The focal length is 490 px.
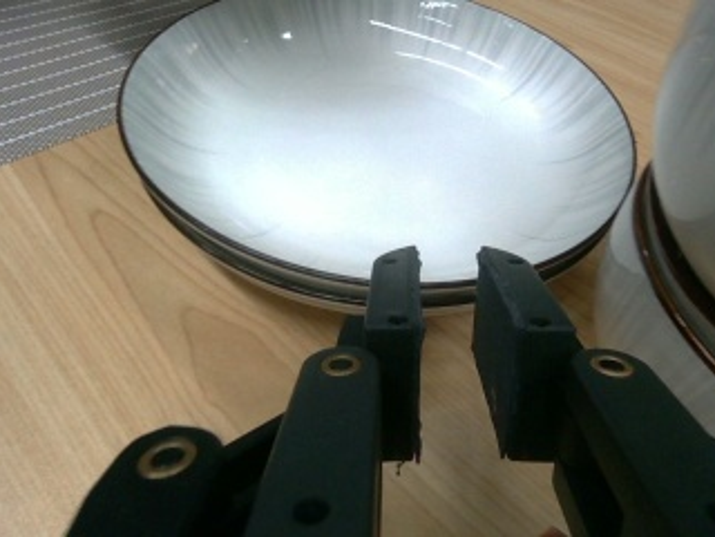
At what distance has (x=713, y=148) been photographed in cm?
7.0

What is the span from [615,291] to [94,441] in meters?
0.136

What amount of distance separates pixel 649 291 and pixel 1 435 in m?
0.160

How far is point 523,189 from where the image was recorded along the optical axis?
18.1 cm

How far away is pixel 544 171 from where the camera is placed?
18.5 cm

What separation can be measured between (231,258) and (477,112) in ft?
0.453

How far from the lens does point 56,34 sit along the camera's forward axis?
10.39 inches

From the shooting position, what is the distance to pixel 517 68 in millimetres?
215

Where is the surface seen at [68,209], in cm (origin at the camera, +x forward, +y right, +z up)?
(18.5, -10.4, 2.2)

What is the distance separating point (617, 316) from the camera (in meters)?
0.106

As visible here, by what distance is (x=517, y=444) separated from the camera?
74mm

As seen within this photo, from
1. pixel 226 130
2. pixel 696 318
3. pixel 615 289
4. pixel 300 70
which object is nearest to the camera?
pixel 696 318

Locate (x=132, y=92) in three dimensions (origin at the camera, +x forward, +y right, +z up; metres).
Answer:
(0.164, -0.073, 0.057)

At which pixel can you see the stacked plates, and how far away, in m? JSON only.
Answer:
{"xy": [374, 135], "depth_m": 0.202}

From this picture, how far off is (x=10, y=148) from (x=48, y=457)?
13.5 cm

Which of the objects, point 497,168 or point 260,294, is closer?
point 260,294

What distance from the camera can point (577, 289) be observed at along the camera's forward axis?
6.74 inches

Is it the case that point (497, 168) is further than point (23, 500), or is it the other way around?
point (497, 168)
